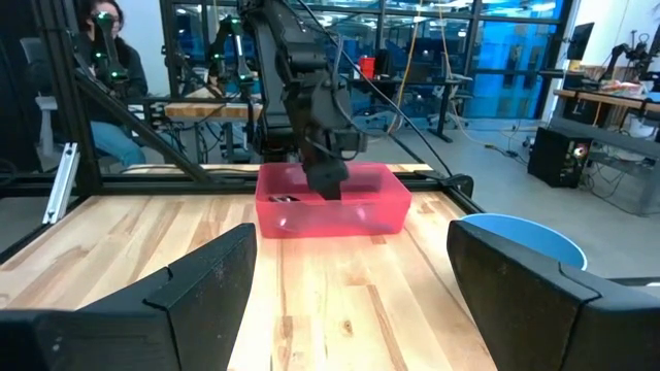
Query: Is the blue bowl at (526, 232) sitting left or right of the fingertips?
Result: Right
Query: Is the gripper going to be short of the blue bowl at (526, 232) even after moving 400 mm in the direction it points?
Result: No
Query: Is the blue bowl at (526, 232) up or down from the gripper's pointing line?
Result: Down
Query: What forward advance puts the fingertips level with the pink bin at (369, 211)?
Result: 39.3 cm
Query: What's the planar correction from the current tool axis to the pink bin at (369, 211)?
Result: Right: 5.4 cm, down: 17.8 cm
